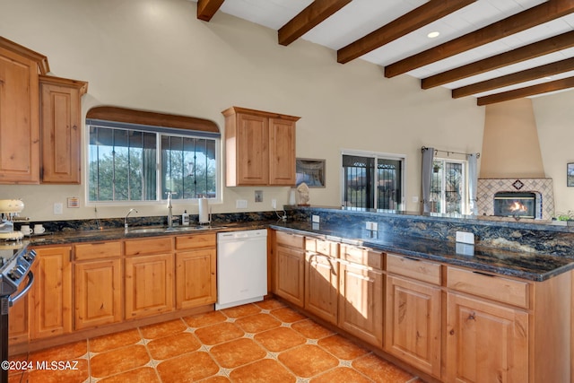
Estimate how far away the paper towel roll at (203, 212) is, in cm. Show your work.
Opposite edges: (202, 196), (203, 224)
Real size ≈ 32.1 cm
Size in pixels = sqrt((203 - 202)^2 + (224 - 196)^2) = 28 px
Focal length ≈ 320 px
Distance = focal length * real size / size in pixels = 320 * 32.1 / 28 = 366.9 cm
